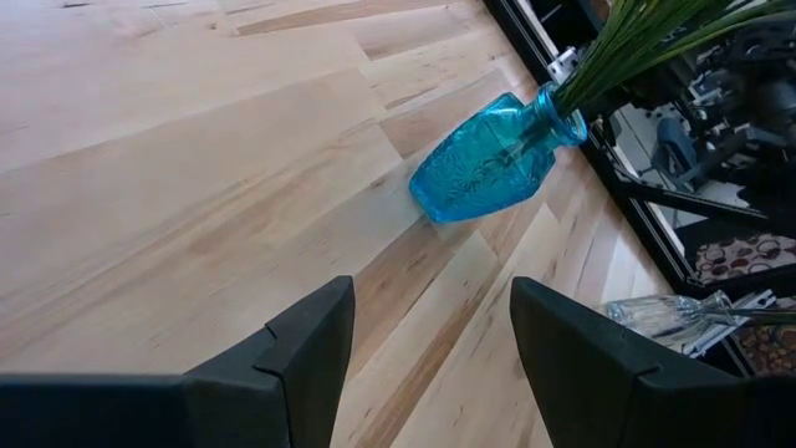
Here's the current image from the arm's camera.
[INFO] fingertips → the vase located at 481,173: 19 cm.
